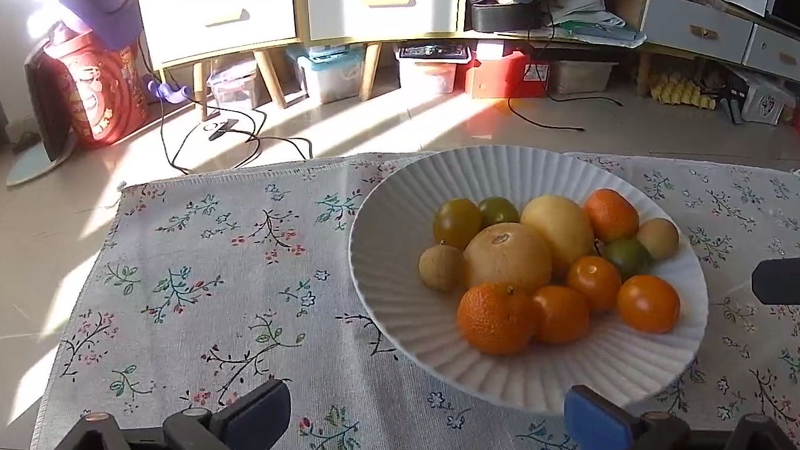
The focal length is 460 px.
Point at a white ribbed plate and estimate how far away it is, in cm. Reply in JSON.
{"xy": [394, 305], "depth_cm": 22.5}
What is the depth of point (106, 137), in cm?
100.1
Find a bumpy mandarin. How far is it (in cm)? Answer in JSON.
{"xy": [494, 319], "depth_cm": 20.7}
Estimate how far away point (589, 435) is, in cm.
11.8
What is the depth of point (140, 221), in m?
0.31
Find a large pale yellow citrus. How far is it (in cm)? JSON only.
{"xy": [508, 256], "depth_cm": 23.9}
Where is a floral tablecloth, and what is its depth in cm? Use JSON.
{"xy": [210, 292], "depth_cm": 26.3}
